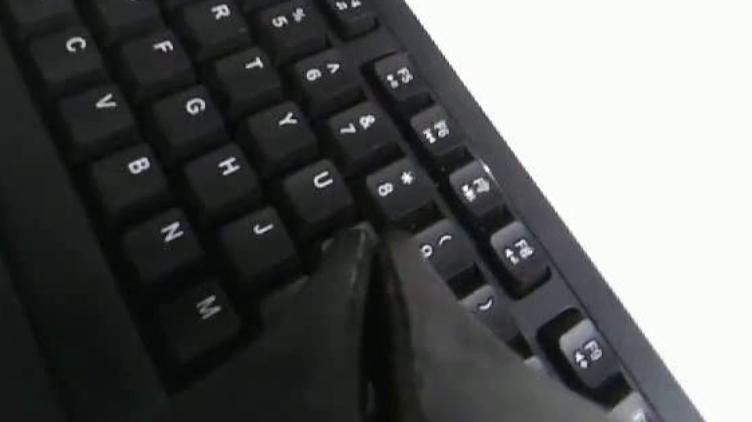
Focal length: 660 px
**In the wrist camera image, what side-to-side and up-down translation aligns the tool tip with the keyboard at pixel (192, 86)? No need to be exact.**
Translate 5 cm left and 2 cm up.

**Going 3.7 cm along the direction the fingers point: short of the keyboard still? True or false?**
true

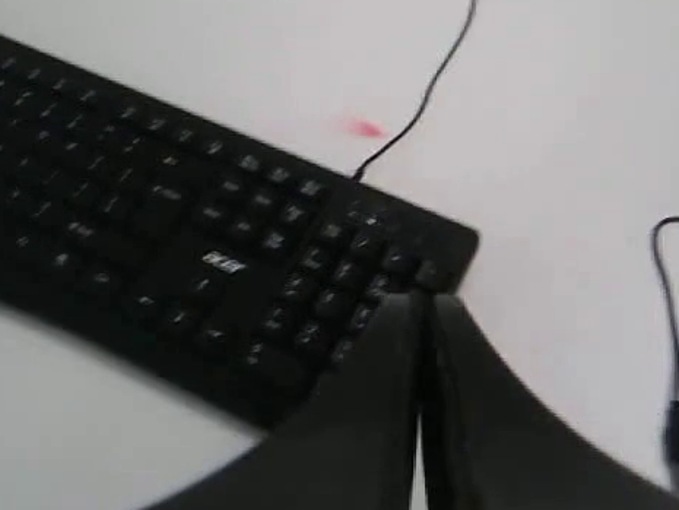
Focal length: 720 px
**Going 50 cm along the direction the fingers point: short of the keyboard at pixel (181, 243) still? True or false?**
false

